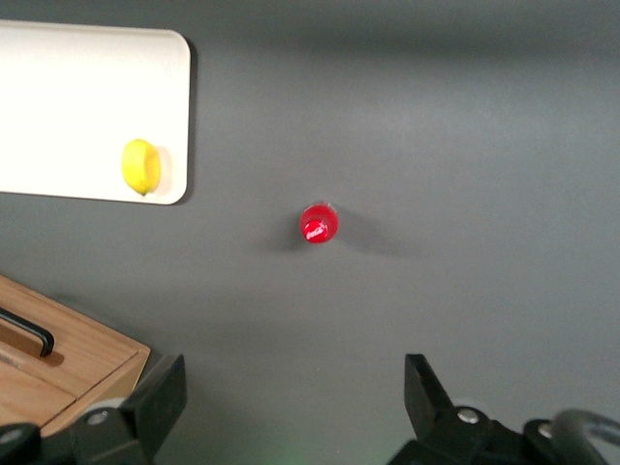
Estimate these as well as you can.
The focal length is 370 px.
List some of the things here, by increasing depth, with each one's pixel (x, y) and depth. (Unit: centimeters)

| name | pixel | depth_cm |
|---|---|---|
| red bottle | [319, 223] | 45.2 |
| yellow lemon | [140, 166] | 55.1 |
| wooden drawer box | [89, 361] | 56.4 |
| white tray | [72, 97] | 59.0 |

